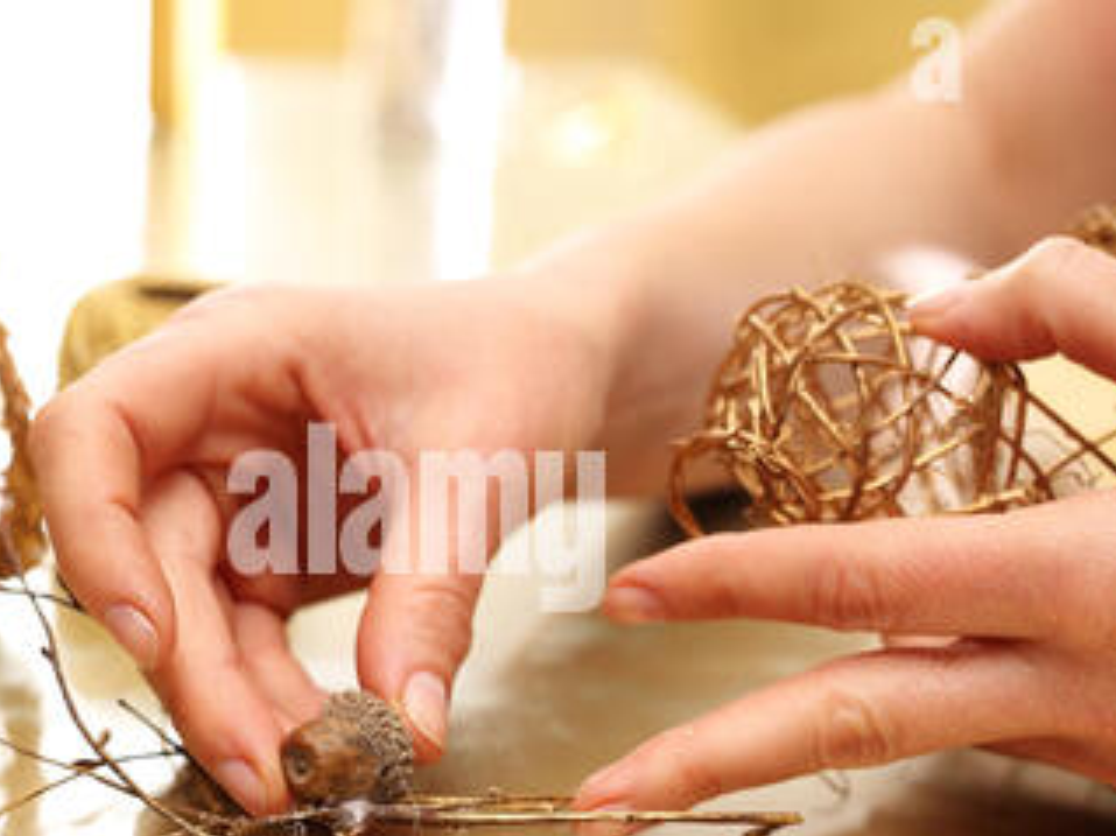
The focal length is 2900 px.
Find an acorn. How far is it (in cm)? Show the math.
Location: (351, 753)
Edge pixels: (285, 771), (411, 739)
Apparent size = sqrt((411 - 285)^2 + (771 - 739)^2) = 130 px
Actual size ≈ 2.1 cm
Depth = focal length * actual size / apparent size = 2900 * 2.1 / 130 = 46.8 cm
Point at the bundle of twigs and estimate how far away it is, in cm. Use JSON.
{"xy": [323, 820], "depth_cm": 47.9}
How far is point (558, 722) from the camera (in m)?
0.543
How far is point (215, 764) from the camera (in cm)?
48.4
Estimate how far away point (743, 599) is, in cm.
47.9
